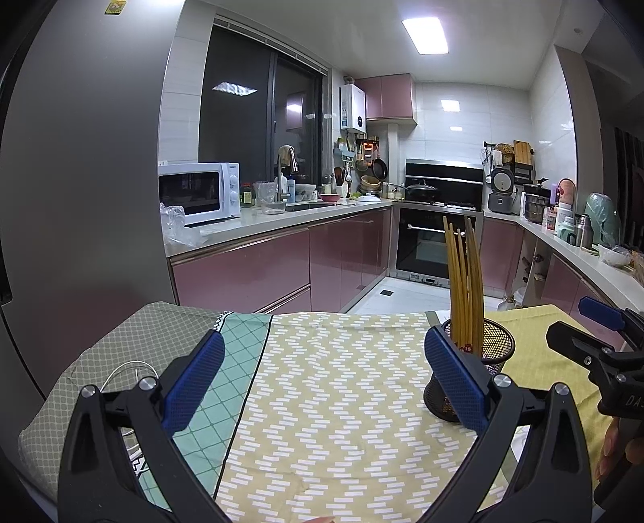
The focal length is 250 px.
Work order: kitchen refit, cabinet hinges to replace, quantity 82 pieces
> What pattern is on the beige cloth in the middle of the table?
It has rows of short white dashes, a bit like small staggered bricks.
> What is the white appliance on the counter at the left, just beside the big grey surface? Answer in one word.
Microwave
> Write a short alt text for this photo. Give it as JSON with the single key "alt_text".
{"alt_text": "A kitchen with mauve cabinets and pale worktops, seen over a cloth-covered table with chopsticks in a black holder and dark gripper jaws in the foreground."}
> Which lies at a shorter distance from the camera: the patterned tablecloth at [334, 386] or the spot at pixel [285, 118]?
patterned tablecloth at [334, 386]
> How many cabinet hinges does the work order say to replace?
82 pieces
